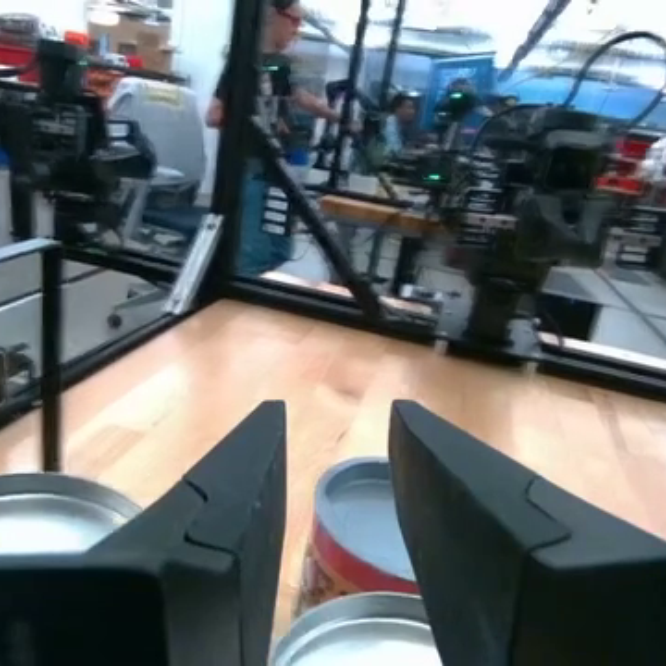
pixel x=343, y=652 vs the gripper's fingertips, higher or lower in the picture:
lower
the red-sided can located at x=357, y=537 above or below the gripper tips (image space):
below
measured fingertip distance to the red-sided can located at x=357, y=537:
3.4 inches
